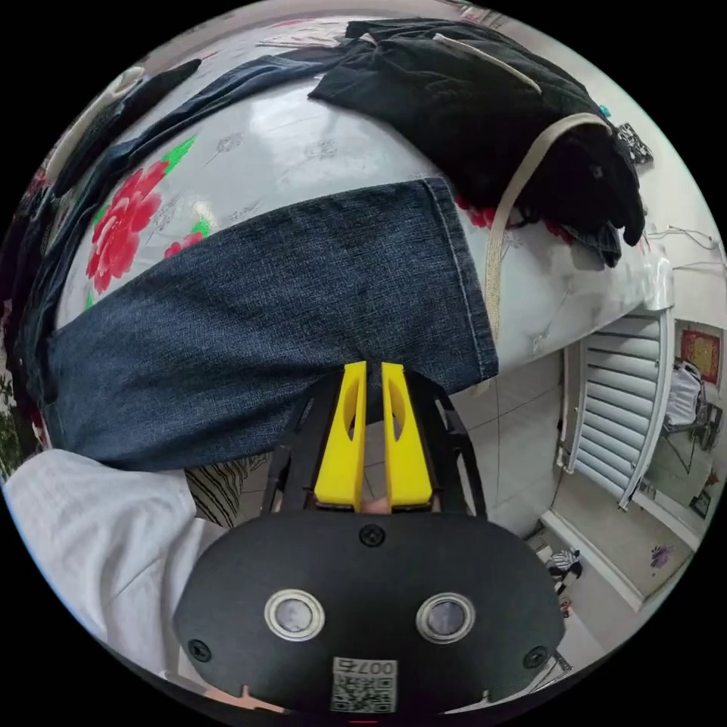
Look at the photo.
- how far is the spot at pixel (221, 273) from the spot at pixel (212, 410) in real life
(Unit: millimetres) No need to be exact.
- About 105 millimeters.
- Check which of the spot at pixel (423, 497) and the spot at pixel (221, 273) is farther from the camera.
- The spot at pixel (221, 273).
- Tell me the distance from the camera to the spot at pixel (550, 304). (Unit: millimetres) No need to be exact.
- About 181 millimeters.
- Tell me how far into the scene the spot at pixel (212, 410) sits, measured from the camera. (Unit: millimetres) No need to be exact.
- About 139 millimeters.
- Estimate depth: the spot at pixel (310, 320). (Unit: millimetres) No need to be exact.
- About 146 millimeters.
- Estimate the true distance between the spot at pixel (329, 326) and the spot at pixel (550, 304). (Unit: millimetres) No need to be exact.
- About 242 millimeters.
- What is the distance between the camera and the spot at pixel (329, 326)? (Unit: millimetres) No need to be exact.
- About 149 millimeters.
